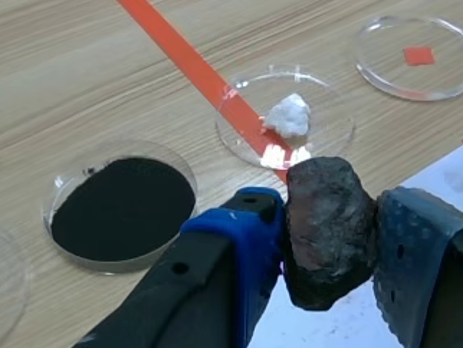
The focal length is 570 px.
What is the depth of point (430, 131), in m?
0.375
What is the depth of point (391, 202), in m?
0.132
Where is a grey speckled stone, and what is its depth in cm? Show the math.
Pixel: (328, 206)
Edge pixels: (330, 158), (330, 307)
Apparent size = 307 - 158 = 149 px
Real size ~ 3.6 cm
Depth = focal length * real size / apparent size = 570 * 3.6 / 149 = 13.8 cm
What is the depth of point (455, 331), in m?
0.110
